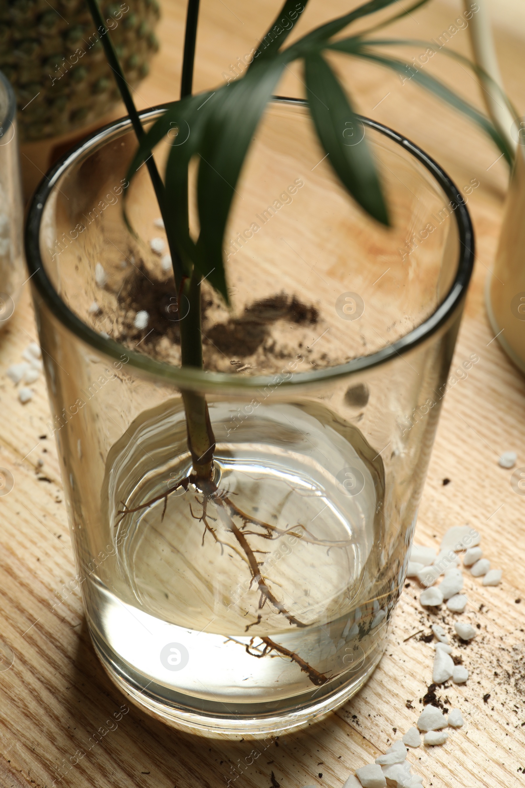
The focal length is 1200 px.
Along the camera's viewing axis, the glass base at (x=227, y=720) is 26 cm out.
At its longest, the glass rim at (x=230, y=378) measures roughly 8 cm.
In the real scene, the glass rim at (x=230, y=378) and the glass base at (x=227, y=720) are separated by 9 cm, point to point.
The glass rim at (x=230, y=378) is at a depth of 20 cm.
